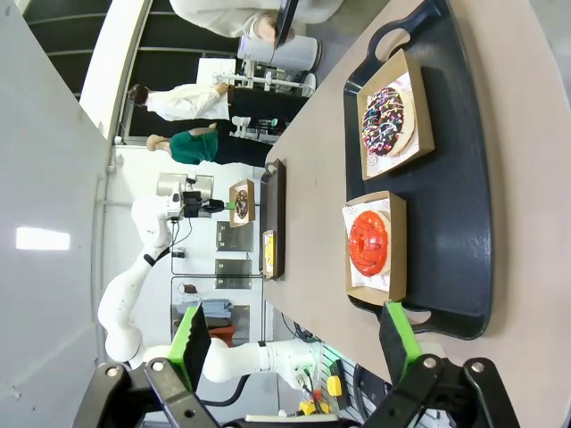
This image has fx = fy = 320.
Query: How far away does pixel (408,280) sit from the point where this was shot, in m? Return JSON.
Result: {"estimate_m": 0.39}
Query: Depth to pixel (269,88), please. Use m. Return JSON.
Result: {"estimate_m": 3.36}
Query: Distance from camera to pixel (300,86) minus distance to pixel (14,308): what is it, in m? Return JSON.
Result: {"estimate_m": 1.47}
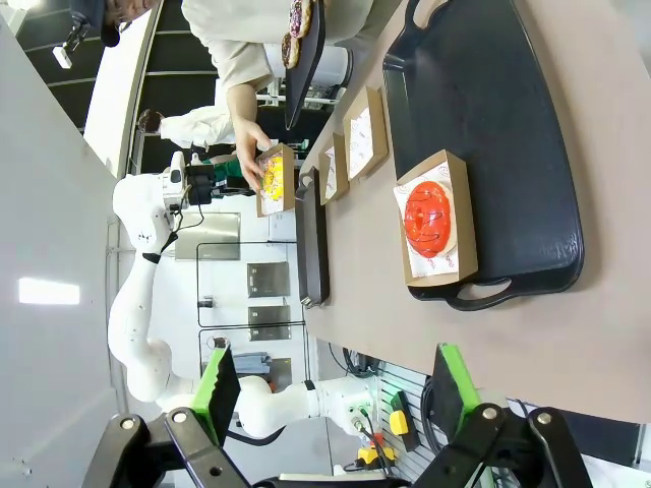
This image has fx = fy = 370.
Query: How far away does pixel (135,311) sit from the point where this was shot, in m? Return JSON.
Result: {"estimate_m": 0.76}
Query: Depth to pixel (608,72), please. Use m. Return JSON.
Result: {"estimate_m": 0.20}
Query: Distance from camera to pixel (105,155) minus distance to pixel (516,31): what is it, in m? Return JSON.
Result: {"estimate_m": 3.76}
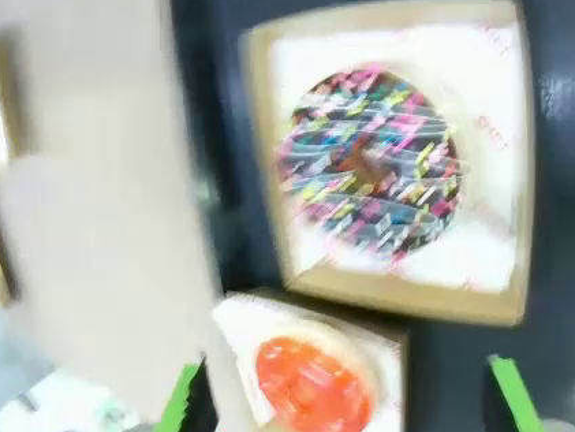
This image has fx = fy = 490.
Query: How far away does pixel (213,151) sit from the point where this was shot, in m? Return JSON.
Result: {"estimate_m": 0.31}
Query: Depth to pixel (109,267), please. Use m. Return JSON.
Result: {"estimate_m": 0.48}
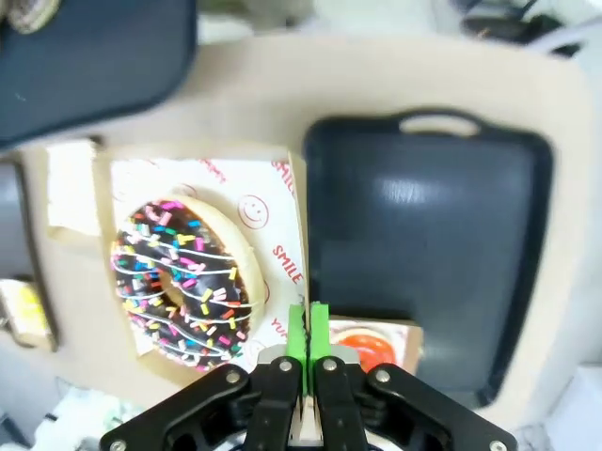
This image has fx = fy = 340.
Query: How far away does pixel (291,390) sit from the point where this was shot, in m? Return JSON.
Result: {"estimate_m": 0.09}
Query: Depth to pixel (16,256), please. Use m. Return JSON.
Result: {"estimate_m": 0.49}
